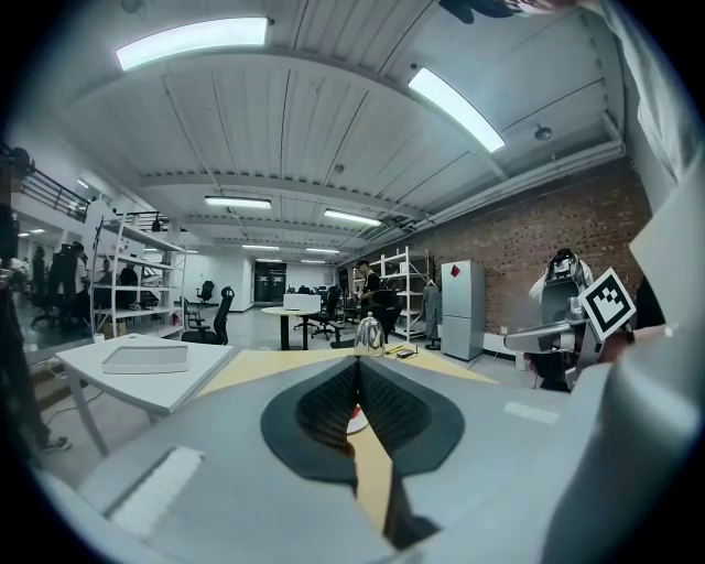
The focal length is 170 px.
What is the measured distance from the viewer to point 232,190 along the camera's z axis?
7.715ft

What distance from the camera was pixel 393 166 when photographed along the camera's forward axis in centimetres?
215.7

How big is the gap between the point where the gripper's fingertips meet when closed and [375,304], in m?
1.358

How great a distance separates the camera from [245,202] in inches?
90.55

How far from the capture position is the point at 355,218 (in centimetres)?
313.3

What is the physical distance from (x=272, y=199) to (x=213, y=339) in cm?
267.8

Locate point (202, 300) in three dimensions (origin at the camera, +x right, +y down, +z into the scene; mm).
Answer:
(-5266, 816, 4561)

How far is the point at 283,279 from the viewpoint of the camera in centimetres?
532.8

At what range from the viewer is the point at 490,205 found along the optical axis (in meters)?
2.233

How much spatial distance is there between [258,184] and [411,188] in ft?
8.387

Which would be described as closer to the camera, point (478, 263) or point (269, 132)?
point (269, 132)

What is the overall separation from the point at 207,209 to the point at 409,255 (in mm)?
4640

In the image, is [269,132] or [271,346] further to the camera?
[271,346]

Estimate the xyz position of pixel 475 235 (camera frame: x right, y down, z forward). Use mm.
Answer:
(2161, -743, 2545)

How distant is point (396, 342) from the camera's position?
10.489 feet

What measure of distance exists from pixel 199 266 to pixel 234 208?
3.251 meters

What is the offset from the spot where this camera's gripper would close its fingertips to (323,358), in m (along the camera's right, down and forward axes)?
(-0.160, 0.352, 0.657)

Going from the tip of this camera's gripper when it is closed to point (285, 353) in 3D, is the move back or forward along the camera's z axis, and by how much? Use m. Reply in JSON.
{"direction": "forward", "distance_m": 0.697}

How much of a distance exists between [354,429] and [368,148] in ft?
8.265

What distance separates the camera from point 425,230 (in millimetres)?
3637

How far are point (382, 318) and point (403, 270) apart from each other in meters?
2.229

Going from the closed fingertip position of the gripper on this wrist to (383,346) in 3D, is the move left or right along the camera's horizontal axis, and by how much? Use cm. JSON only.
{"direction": "right", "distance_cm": 13.3}

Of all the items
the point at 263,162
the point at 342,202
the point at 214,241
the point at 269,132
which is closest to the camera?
the point at 269,132

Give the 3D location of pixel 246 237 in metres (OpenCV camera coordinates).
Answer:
(-3.500, -1.279, 4.782)

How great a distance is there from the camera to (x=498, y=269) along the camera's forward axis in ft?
7.125

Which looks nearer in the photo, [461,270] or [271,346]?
[461,270]

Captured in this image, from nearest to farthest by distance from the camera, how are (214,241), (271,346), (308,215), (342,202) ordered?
(271,346)
(342,202)
(308,215)
(214,241)
